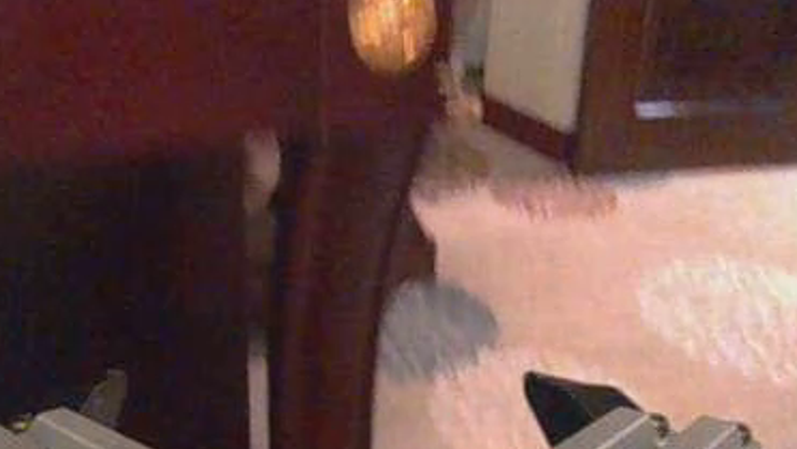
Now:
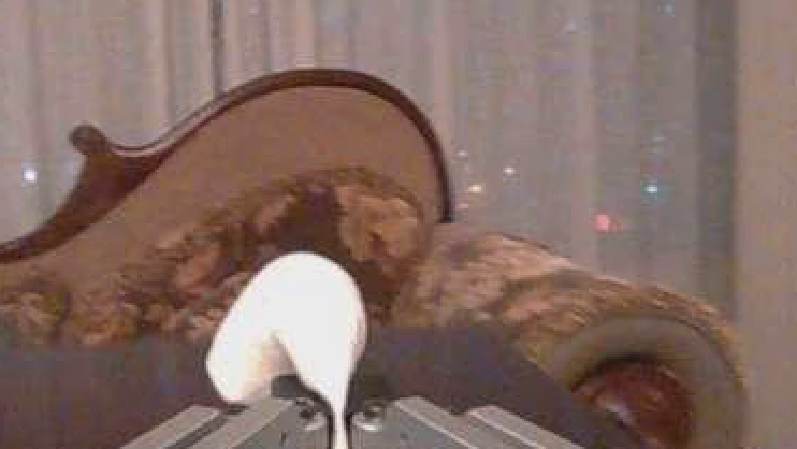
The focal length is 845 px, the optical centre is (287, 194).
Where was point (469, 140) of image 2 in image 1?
out of view
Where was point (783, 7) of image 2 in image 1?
out of view
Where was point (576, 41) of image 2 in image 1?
out of view
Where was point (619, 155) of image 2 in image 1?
out of view
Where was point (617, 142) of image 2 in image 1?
out of view
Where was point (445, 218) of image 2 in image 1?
out of view
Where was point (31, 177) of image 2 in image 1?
out of view
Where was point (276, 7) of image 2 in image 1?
out of view
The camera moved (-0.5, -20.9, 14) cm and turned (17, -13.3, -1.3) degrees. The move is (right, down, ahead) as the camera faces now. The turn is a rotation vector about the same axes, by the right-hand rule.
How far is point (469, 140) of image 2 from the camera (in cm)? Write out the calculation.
In image 1: out of view, so can't triangulate
Depth ≈ 260.1 cm
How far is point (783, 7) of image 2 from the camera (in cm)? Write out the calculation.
In image 1: out of view, so can't triangulate
Depth ≈ 195.6 cm
